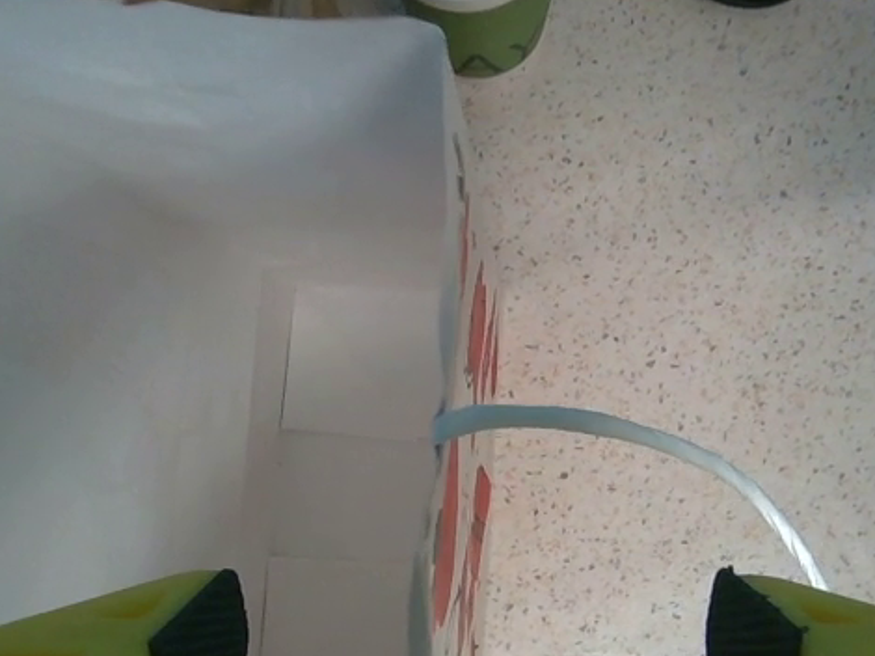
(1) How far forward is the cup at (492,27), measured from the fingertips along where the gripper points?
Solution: 10.6 in.
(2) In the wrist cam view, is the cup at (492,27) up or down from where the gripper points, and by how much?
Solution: Up by 2.1 in.
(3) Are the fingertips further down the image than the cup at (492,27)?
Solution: Yes.
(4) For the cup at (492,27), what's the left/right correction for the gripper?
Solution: Right by 0.2 in.
